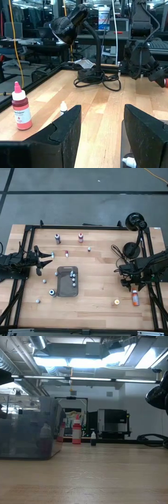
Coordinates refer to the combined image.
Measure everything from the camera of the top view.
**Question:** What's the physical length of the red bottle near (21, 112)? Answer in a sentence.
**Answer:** At full length, the red bottle near (21, 112) measures close to 11.9 cm.

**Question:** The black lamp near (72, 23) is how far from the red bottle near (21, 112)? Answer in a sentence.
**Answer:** The vector from the red bottle near (21, 112) to the black lamp near (72, 23) has a length of 41.6 cm.

